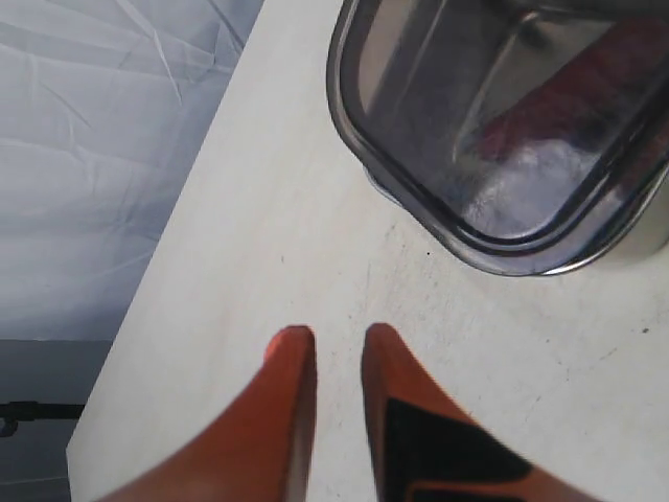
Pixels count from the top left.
Q: distance camera the surface at (72, 465)
Measure in millimeters. Answer in JSON.
A: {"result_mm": 686}
Q: Would you say the surface at (560, 83) lies more than 300 mm from where the camera is? Answer in JSON.
A: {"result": false}
Q: Identify whichever of the surface at (170, 380) and the surface at (135, 176) lies farther from the camera. Answer in JSON.
A: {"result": "surface at (135, 176)"}
Q: Which of the surface at (606, 478) and the surface at (128, 472) is at the front, depth-wise? Answer in JSON.
A: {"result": "surface at (606, 478)"}
Q: What's the depth of the surface at (186, 412) in this frame, in millimeters? Answer in JSON.
A: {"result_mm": 482}
Q: distance the surface at (606, 478) and the surface at (186, 412)
Measure in millimeters. Answer in JSON.
A: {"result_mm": 373}
